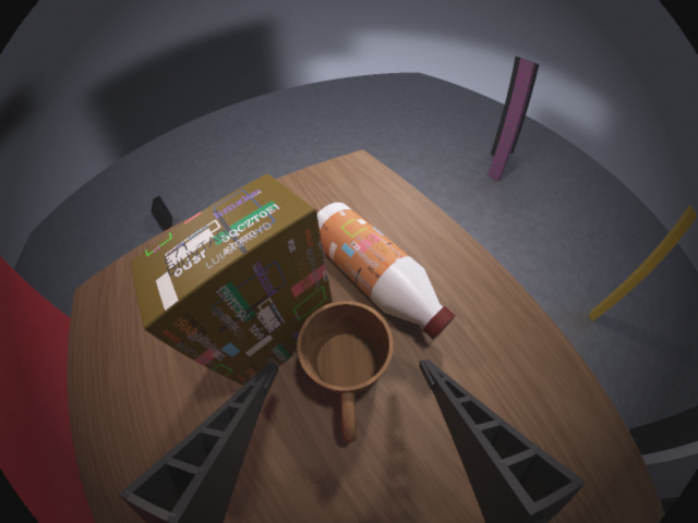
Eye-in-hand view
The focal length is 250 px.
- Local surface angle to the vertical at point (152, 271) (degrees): 90 degrees
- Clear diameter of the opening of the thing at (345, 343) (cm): 6 centimetres
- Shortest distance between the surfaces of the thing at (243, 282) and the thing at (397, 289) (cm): 3 centimetres
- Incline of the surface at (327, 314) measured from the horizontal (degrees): 87 degrees
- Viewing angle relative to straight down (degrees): 37 degrees
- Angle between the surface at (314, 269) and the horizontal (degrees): 90 degrees
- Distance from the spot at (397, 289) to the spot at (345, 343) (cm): 7 centimetres
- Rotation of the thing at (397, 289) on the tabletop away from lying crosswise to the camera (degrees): 51 degrees
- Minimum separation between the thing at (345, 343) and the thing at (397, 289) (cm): 2 centimetres
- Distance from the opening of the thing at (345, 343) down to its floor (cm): 5 centimetres
